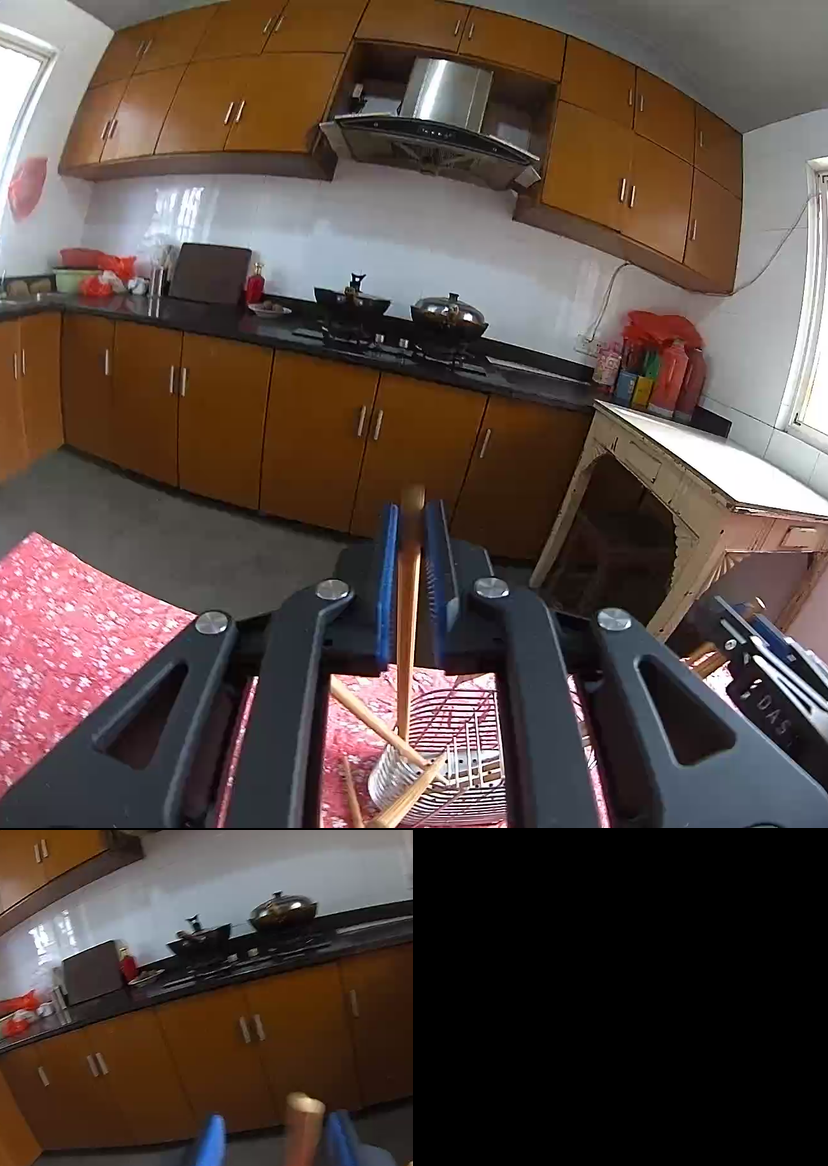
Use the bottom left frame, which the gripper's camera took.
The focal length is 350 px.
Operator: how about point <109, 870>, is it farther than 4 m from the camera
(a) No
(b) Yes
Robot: (a) No
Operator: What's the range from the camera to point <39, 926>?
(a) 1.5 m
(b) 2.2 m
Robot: (b) 2.2 m
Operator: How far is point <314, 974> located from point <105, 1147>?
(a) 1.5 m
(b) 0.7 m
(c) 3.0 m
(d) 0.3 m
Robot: (a) 1.5 m
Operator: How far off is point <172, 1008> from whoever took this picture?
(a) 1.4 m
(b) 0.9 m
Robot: (a) 1.4 m
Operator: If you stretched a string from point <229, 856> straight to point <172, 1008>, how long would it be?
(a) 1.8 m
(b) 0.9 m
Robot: (b) 0.9 m
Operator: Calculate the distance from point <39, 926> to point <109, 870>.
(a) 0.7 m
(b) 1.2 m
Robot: (a) 0.7 m
